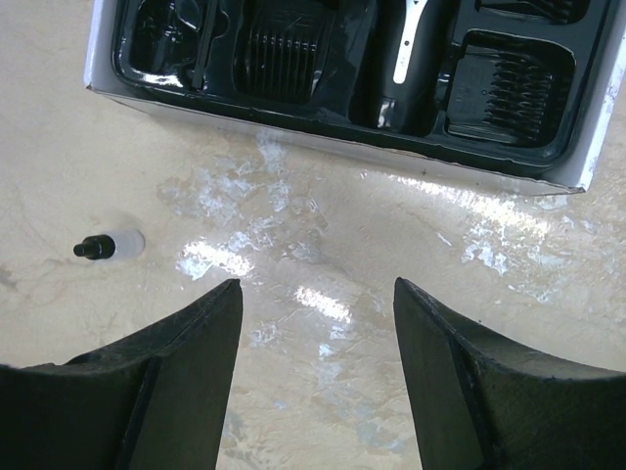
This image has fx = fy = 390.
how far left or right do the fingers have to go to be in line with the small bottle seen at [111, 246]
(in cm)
left: 14

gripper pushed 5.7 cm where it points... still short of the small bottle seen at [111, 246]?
yes

